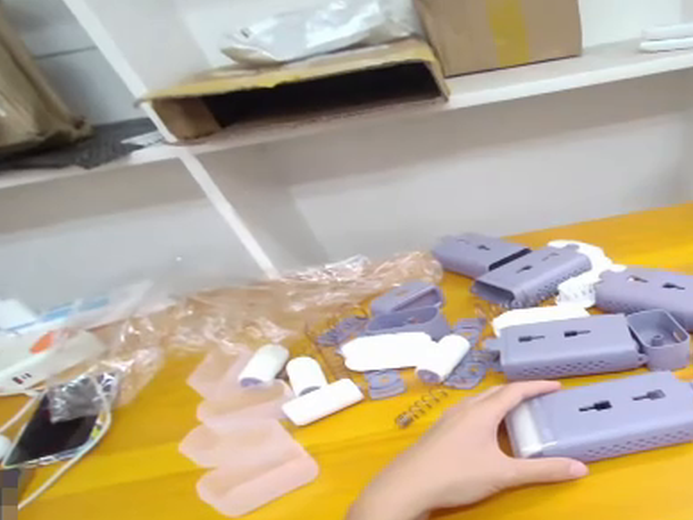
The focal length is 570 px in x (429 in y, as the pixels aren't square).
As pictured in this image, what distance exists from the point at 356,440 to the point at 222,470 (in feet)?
0.326

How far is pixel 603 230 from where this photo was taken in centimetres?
71.9

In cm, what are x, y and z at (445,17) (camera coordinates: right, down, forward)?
(13.9, -40.6, 85.4)

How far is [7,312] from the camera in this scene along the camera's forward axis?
0.883m

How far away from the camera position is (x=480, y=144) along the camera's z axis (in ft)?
3.681

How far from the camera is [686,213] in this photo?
0.703 metres

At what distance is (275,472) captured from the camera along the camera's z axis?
1.444ft

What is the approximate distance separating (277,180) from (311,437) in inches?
27.18

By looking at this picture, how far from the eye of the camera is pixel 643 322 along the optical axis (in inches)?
18.55

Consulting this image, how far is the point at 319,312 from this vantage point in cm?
68.2

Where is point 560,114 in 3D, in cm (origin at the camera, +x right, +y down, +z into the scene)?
(37.6, -34.4, 105.8)

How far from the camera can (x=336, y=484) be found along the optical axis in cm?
42.3

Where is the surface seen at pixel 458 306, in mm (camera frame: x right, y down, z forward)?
(118, 64, 637)

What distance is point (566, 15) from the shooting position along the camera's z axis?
823 mm
